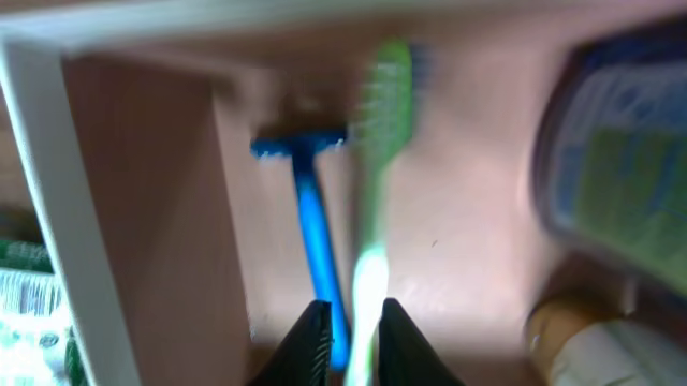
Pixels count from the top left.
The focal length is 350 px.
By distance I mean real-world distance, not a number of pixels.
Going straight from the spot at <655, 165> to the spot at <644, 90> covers 1 inch.
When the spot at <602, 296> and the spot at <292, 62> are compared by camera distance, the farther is the spot at <602, 296>.
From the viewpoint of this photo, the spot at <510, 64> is 6 inches away.
